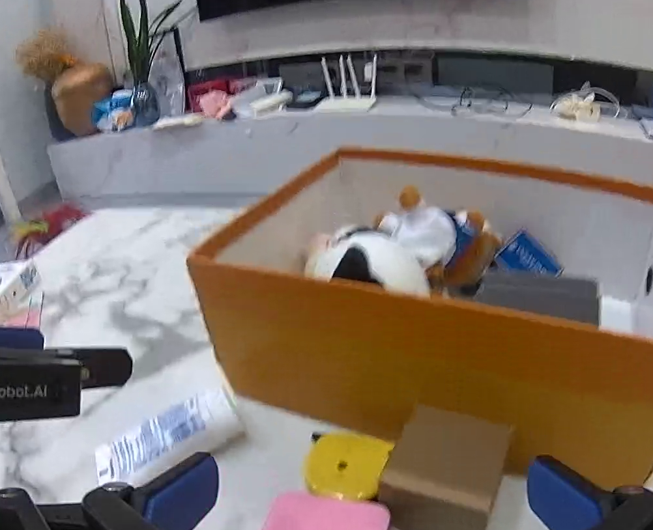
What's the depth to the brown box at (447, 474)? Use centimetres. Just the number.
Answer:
21.6
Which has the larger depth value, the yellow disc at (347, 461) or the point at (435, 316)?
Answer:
yellow disc at (347, 461)
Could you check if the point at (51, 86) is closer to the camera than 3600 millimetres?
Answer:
Yes.
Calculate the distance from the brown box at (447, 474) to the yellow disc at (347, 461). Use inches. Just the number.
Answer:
2.6
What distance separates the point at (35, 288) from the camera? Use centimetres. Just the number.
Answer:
56.8
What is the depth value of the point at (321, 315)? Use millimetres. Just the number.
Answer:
260
